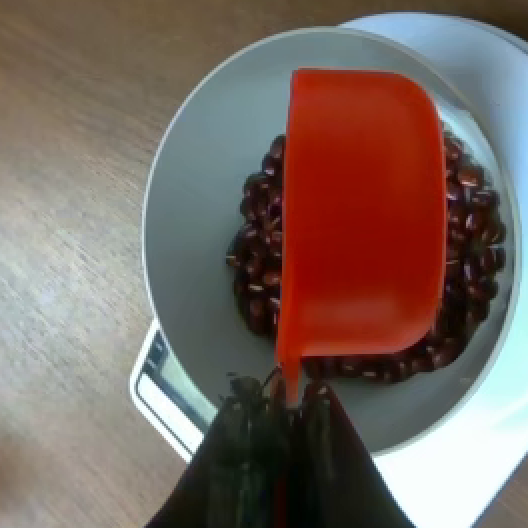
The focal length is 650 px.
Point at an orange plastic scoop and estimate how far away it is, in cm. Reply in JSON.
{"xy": [363, 271], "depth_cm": 12.4}
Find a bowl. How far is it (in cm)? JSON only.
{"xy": [229, 119], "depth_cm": 21.7}
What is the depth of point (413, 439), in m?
0.16
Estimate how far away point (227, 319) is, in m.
0.22
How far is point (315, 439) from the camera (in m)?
0.07
